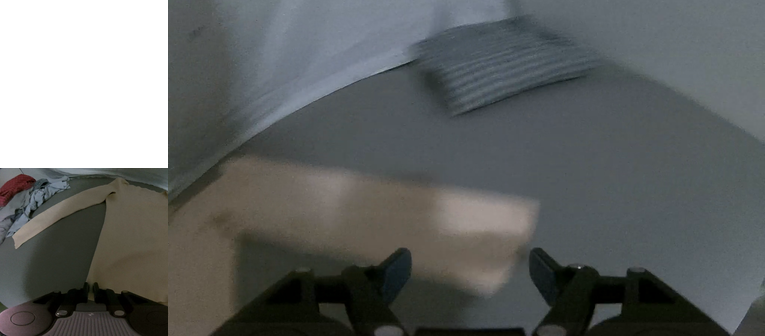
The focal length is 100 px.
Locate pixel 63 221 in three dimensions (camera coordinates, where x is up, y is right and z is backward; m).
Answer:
(0.085, -0.059, -0.261)

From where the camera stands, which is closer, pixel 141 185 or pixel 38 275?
pixel 38 275

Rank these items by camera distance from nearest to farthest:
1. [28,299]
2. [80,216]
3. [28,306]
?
[28,306] → [28,299] → [80,216]

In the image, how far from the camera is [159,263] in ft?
0.493

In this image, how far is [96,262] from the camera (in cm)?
18.0

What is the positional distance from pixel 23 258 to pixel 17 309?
217mm

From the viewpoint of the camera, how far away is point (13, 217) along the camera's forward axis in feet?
1.105

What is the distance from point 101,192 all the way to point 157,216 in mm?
200

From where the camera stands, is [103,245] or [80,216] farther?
[80,216]

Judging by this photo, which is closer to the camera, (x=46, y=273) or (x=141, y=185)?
(x=46, y=273)

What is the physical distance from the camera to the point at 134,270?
0.158 meters

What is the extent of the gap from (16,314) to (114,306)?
77mm

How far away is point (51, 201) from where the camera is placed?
346 millimetres

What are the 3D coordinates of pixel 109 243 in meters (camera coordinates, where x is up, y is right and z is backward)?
(0.019, 0.054, -0.196)

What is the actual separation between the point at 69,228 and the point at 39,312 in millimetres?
213

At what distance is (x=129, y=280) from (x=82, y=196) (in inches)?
11.36

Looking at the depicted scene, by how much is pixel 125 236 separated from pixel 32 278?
23.1cm

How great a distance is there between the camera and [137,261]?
0.161 meters

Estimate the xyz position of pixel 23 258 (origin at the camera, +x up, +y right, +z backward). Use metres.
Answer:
(-0.015, -0.169, -0.232)

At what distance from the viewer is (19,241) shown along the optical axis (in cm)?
26.7

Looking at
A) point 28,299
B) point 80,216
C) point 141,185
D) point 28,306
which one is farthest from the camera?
point 141,185

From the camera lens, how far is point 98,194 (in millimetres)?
285

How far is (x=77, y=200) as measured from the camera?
0.929 ft
